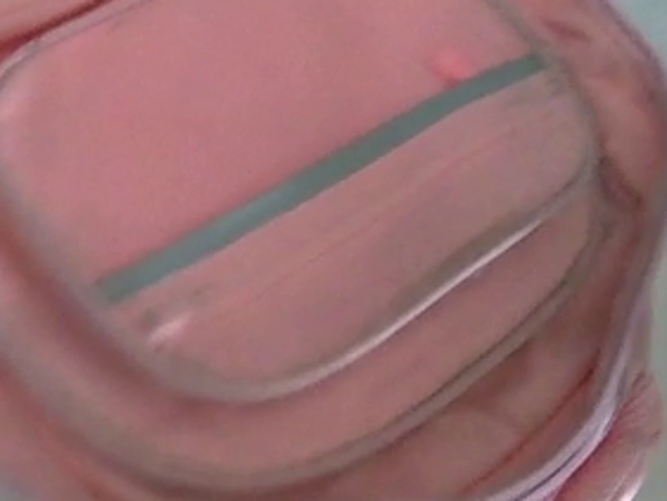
What distance separates pixel x=587, y=438 from the camera?
Options: 33 centimeters | 17 centimeters
Answer: 33 centimeters
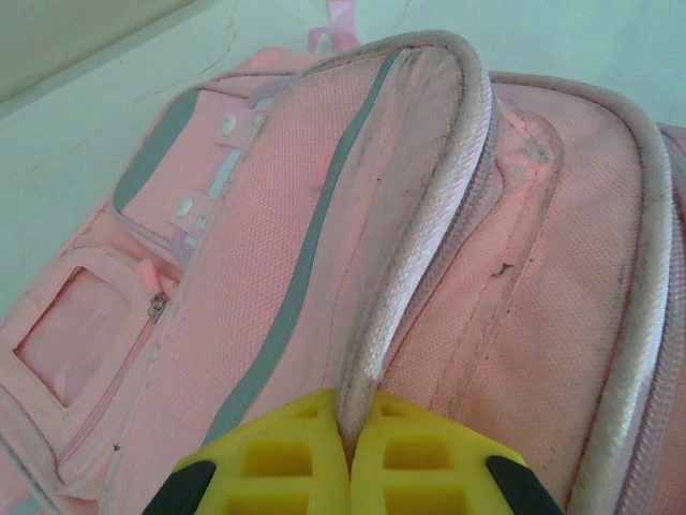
What distance separates pixel x=558, y=167 from the camera?
Options: 12 centimeters | 8 centimeters | 6 centimeters
Answer: 12 centimeters
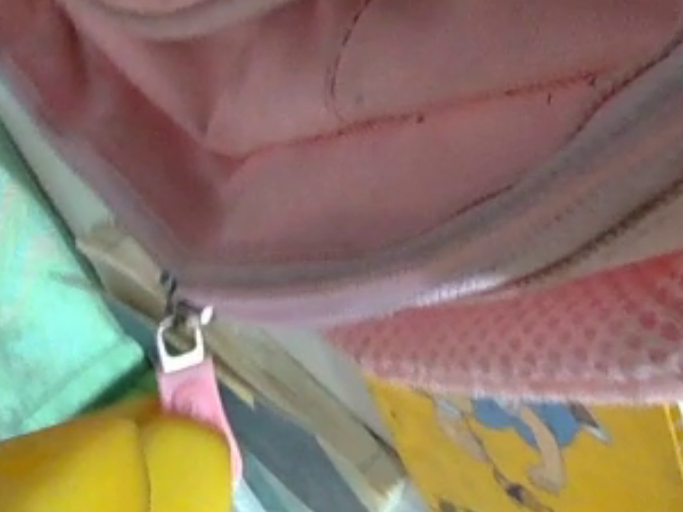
What distance separates pixel x=483, y=92 from the camera?
Options: 5 centimeters | 2 centimeters | 11 centimeters
Answer: 11 centimeters
